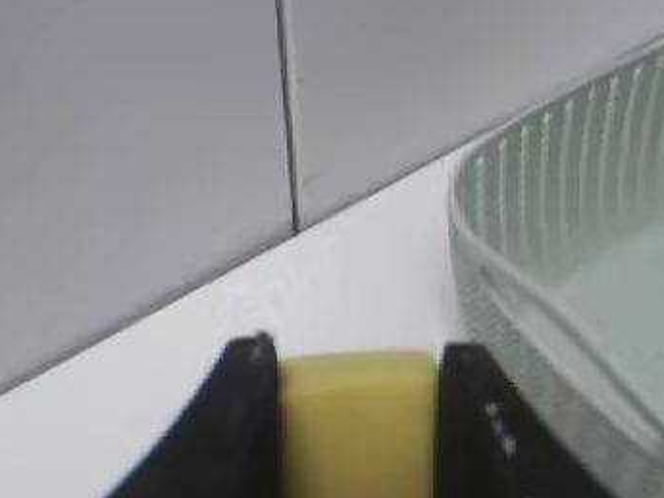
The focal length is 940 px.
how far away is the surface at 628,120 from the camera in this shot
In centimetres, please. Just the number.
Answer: 45.2
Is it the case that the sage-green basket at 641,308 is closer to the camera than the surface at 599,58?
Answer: Yes.
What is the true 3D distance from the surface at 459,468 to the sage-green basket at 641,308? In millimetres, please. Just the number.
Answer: 369
